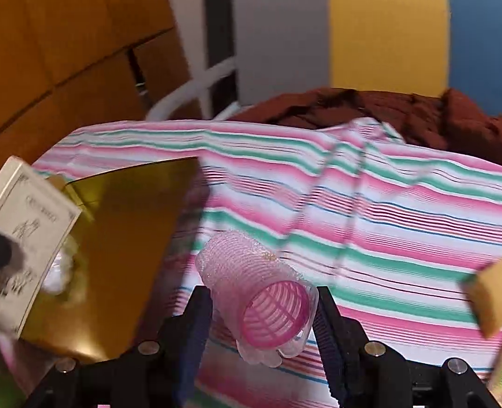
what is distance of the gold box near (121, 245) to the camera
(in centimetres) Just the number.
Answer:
34.6
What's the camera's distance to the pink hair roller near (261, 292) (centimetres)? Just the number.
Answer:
10.0
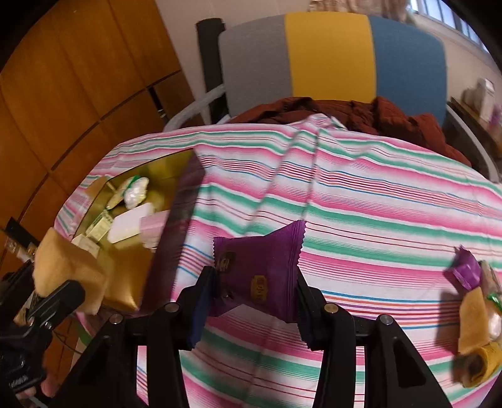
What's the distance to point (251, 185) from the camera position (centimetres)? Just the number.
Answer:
28.8
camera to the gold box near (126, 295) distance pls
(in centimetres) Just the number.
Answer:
22.1
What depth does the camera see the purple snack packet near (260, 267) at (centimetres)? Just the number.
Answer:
10.0
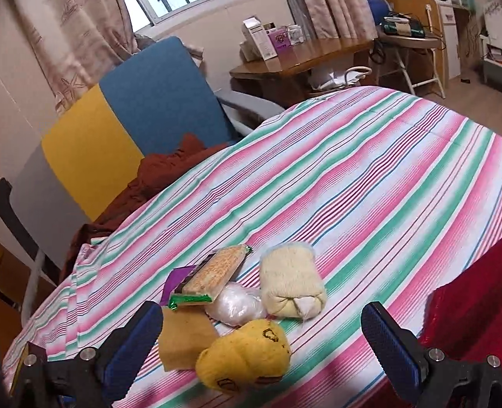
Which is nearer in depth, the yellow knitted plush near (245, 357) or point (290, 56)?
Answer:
yellow knitted plush near (245, 357)
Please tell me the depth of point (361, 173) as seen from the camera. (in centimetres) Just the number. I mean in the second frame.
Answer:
25.3
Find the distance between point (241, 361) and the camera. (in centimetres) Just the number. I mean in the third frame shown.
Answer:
14.6
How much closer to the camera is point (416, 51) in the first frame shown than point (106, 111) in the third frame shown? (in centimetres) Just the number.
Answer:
12.0
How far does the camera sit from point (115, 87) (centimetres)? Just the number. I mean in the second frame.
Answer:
68.1
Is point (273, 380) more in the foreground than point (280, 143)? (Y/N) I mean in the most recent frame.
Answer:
Y.
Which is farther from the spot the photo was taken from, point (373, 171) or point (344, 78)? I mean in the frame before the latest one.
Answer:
point (344, 78)
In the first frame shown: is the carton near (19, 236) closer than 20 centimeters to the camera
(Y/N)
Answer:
Y.
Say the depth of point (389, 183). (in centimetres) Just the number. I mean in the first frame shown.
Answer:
32.7
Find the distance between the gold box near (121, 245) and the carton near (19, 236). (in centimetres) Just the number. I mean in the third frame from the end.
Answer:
23.0
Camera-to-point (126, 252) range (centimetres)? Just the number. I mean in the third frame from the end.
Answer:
33.3
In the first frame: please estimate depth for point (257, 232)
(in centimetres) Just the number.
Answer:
31.6
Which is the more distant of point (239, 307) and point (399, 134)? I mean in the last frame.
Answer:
point (399, 134)
